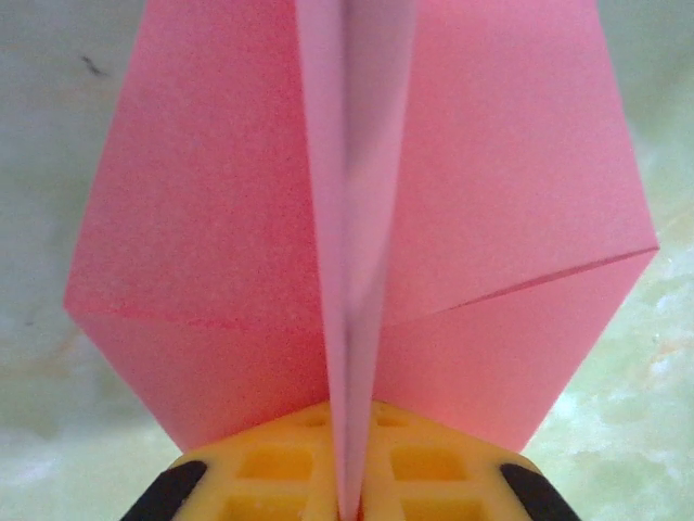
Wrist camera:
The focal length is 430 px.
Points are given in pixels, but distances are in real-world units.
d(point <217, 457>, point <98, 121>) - 2.6 inches
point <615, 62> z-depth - 3.9 inches
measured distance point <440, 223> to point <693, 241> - 3.8 inches
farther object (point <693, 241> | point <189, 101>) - point <693, 241>
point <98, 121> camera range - 3.3 inches
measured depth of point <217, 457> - 2.6 inches
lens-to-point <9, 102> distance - 3.1 inches
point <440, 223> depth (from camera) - 2.6 inches
